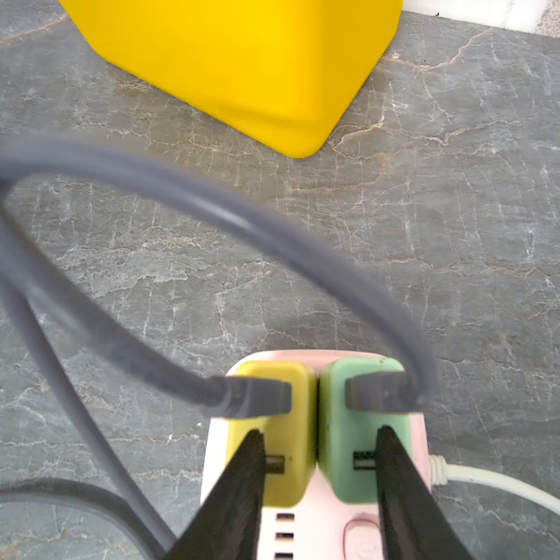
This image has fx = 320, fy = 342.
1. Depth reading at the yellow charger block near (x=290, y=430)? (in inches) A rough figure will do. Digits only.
4
